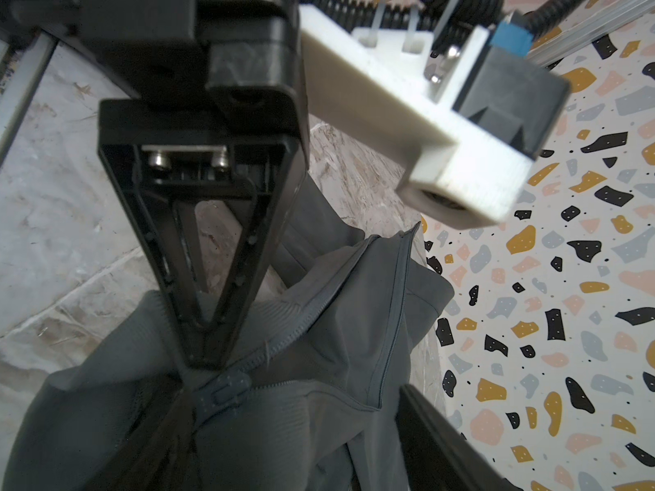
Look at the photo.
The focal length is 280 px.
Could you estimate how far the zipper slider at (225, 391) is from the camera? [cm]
about 9.4 cm

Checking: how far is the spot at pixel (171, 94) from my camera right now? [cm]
about 7.0 cm

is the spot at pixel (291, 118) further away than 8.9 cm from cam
no

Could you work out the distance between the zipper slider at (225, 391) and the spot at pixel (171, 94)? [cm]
about 9.1 cm

